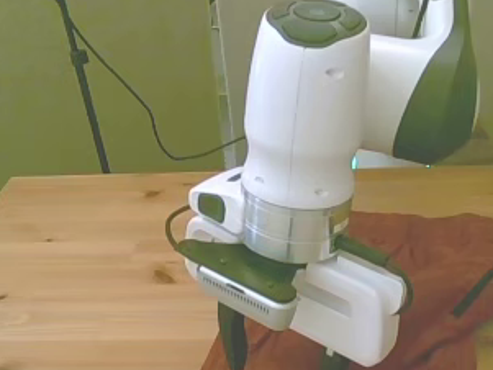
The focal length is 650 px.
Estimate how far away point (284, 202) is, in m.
0.459
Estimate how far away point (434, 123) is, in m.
0.492
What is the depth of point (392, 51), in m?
0.503
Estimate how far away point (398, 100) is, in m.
0.494
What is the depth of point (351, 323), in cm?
49.4
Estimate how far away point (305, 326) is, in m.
0.523
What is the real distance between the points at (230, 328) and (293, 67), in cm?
27.2
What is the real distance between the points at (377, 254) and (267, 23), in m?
0.181
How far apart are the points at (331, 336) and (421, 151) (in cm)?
16.3
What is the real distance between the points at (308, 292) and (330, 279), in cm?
3.0
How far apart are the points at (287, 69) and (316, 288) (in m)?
0.177
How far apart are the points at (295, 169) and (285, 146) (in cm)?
1.9
